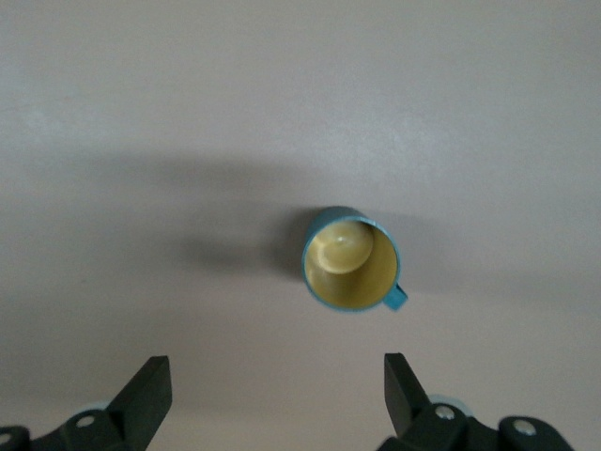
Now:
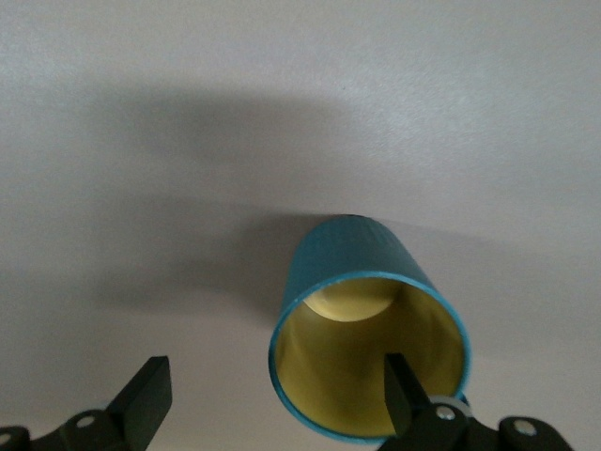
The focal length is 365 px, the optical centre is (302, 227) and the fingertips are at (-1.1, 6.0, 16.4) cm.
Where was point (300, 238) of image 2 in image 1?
[309, 221]
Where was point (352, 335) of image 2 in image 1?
[345, 277]
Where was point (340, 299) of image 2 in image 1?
[335, 257]
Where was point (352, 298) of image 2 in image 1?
[342, 256]
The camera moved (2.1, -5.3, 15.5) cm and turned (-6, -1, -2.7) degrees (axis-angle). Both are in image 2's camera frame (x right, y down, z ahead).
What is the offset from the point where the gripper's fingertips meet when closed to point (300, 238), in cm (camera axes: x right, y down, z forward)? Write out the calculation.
In image 1: (309, 221)
Lens distortion: small
Without the rotation = (309, 221) rotated by (6, 1, 2.7) degrees = (317, 183)
Shift in y = 183 - 238 = -55 px
Pixels from centre = 183 - 227 = -44 px
Depth = (focal length * move down - pixels from centre * move ahead) / shift = (365 * (-5.3) - (-44) * 15.5) / (-55) = (-1934.5 - (-682)) / (-55) = -1252.5 / (-55) = 22.8 cm
Right of the camera = (x - centre x) * depth / focal length = (300 - 302) * 22.8 / 365 = -0.1 cm
Down from the camera = (y - centre y) * depth / focal length = (238 - 227) * 22.8 / 365 = 0.7 cm
Offset = (right, down, depth) - fingertips = (-0.1, 0.7, 22.8) - (-1.1, 6.0, 16.4) = (1.0, -5.3, 6.4) cm
Between the fingers? no
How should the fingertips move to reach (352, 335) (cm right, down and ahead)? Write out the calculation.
In image 1: (345, 277)
Lens distortion: small
Without the rotation = (345, 277) rotated by (6, 1, 2.7) degrees = (350, 241)
Shift in y = 241 - 335 = -94 px
Pixels from centre = 241 - 227 = 14 px
Depth = (focal length * move down - pixels from centre * move ahead) / shift = (365 * (-5.3) - 14 * 15.5) / (-94) = (-1934.5 - 217) / (-94) = -2151.5 / (-94) = 22.9 cm
Right of the camera = (x - centre x) * depth / focal length = (352 - 302) * 22.9 / 365 = 3.1 cm
Down from the camera = (y - centre y) * depth / focal length = (335 - 227) * 22.9 / 365 = 6.8 cm
Offset = (right, down, depth) - fingertips = (3.1, 6.8, 22.9) - (-1.1, 6.0, 16.4) = (4.2, 0.8, 6.5) cm
Between the fingers? no
